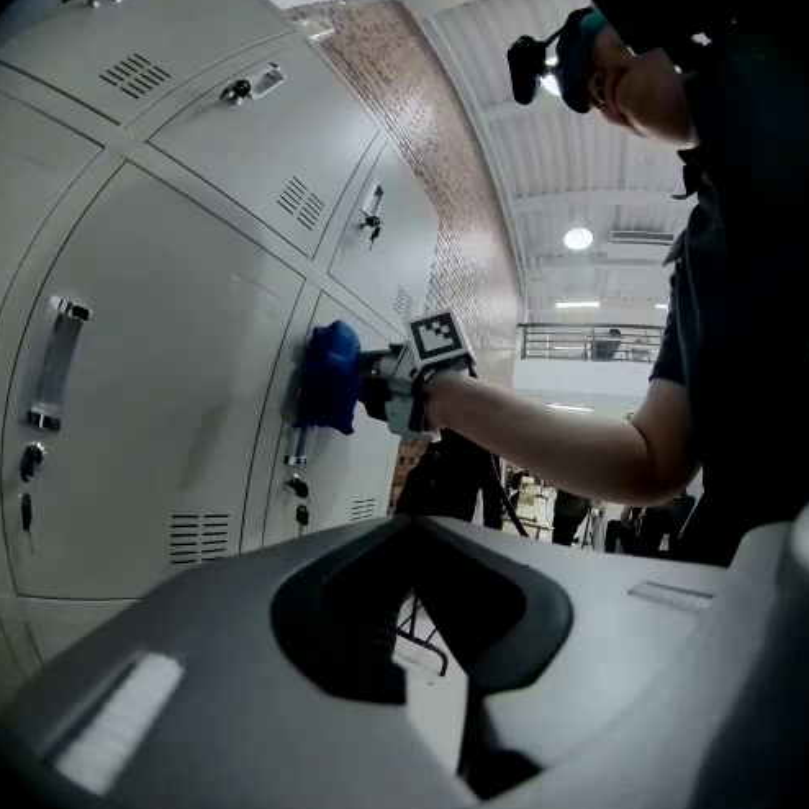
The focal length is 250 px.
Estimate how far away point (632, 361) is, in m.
3.67
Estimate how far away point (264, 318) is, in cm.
26.2
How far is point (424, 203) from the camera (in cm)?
58.2
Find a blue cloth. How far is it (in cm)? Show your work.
Location: (329, 393)
Edge pixels: (326, 426), (336, 321)
Apparent size = sqrt((336 - 326)**2 + (426 - 321)**2) = 105 px
Real size ~ 14.0 cm
Distance = focal length * real size / apparent size = 250 * 14.0 / 105 = 33.3 cm
